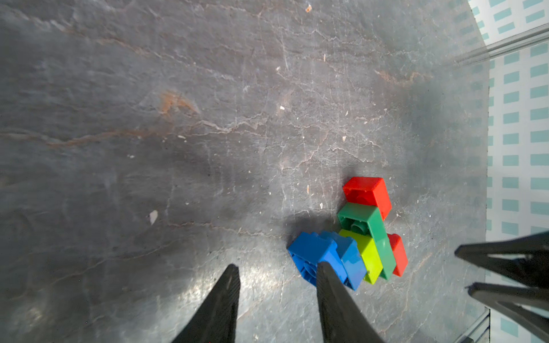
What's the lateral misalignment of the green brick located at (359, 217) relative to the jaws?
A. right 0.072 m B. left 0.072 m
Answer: A.
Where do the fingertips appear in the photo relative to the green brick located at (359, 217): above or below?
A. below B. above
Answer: A.
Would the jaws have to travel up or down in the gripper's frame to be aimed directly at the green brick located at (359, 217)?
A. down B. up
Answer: A.
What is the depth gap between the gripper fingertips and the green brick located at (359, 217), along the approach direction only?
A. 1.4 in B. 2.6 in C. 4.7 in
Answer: B.
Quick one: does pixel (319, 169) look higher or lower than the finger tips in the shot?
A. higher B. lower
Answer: A.
